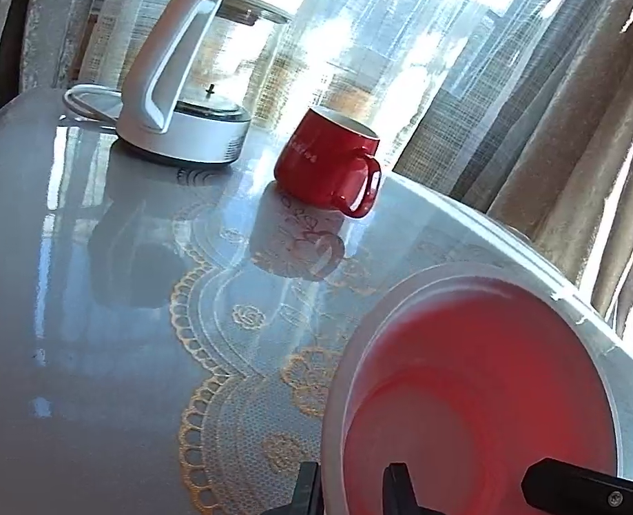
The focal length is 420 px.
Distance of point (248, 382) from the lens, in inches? ~7.6 inches
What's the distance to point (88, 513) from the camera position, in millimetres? ~109 millimetres
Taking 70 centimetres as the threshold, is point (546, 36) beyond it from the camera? Yes
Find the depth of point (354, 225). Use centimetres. ~42.5 centimetres
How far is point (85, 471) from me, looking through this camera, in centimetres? ~12.2 centimetres
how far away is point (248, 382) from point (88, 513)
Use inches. ~3.9 inches
